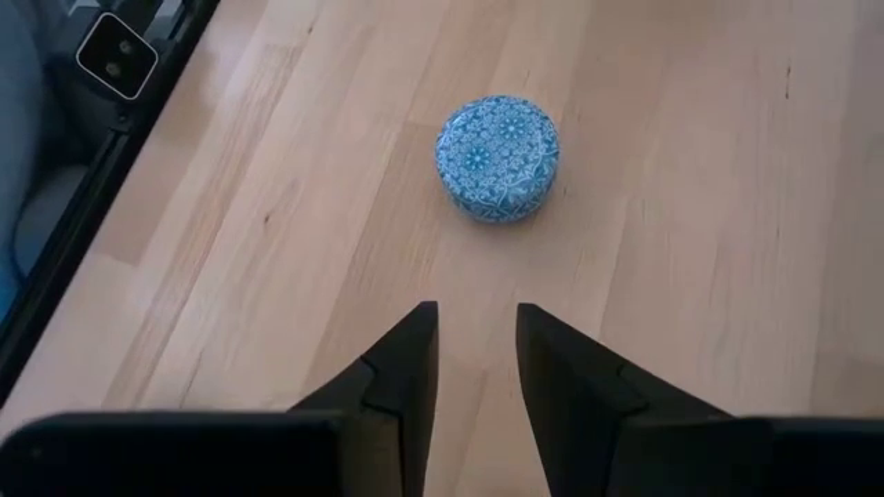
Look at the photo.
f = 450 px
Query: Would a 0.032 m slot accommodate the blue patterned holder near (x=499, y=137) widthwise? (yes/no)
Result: no
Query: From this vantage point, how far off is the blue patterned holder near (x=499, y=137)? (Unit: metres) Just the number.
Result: 0.217
